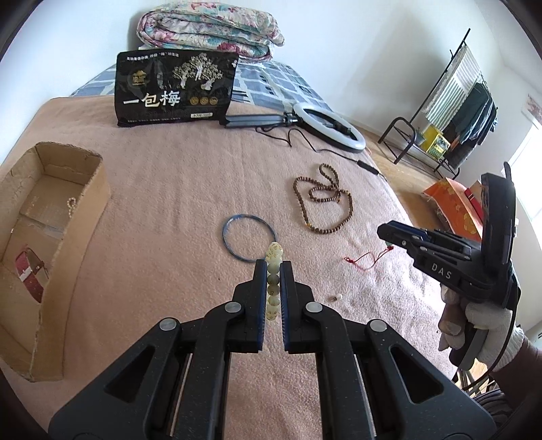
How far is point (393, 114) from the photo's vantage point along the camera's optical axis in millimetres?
1769

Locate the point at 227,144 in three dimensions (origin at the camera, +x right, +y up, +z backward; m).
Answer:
(-0.082, 0.127, -0.365)

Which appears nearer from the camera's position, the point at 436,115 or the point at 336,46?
the point at 336,46

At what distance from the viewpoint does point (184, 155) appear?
0.309m

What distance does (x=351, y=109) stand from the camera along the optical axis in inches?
67.43

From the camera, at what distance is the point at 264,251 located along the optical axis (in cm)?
25.5

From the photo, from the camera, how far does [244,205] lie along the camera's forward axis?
0.947 feet

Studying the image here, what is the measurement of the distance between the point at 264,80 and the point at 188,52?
1.979 ft

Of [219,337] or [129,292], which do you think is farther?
[129,292]

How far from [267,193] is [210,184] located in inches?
3.45

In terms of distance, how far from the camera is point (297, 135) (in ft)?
1.595

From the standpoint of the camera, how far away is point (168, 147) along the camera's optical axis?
0.309 metres

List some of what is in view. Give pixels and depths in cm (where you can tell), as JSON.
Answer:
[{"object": "pale yellow-green bead bracelet", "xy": [273, 257]}, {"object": "red cord", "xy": [364, 261]}, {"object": "open cardboard box", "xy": [85, 210]}, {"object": "small earring", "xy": [335, 298], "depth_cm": 24.5}]

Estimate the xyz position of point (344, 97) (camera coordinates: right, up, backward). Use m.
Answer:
(0.658, 1.043, -1.607)

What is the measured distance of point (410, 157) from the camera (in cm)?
197.6

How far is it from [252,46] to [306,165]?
2.897 ft

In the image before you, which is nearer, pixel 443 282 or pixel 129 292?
pixel 443 282

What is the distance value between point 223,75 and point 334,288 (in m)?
0.417
